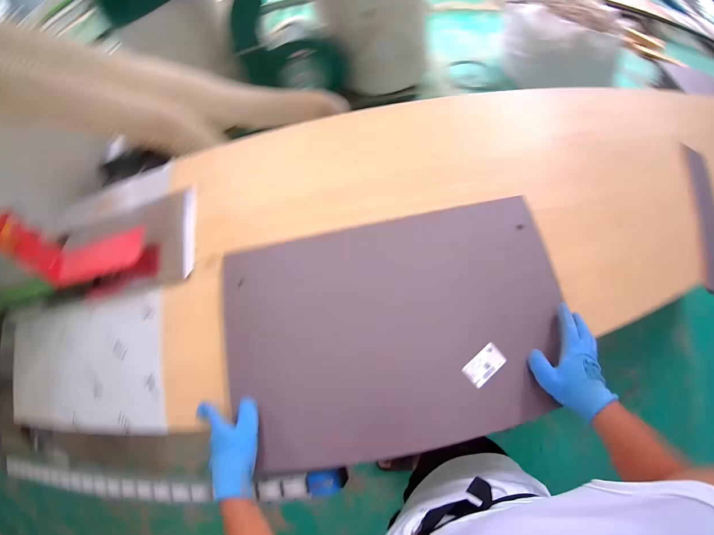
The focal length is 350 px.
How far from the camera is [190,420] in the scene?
502mm

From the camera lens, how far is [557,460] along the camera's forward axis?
44.74 inches

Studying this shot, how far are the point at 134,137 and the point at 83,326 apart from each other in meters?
0.505

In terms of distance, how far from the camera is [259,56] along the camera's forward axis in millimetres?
1428

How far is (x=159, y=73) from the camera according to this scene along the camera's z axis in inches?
26.49

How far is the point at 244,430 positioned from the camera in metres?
0.437

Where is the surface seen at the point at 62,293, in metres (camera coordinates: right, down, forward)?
(-0.672, 0.070, 0.589)

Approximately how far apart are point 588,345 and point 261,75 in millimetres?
1680

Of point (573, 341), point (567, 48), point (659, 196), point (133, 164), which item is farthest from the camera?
point (567, 48)

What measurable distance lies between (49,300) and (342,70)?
169.0 cm

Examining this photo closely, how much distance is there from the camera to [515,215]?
22.59 inches

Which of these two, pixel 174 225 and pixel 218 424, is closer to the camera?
pixel 218 424

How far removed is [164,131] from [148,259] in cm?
39.7

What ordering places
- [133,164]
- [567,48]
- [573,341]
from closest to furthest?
[573,341] → [133,164] → [567,48]

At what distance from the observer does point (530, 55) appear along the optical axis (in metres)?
1.774

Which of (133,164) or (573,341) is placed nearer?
(573,341)

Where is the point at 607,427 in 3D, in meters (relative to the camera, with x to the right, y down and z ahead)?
(0.327, 0.213, 0.335)

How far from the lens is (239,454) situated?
40.8cm

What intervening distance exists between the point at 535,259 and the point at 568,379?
225 millimetres

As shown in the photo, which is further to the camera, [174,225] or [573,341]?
[174,225]

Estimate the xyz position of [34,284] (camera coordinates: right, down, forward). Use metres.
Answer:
(-0.785, 0.055, 0.581)

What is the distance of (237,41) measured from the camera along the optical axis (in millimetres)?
1323

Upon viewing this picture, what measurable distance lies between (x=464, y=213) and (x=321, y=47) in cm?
142.8
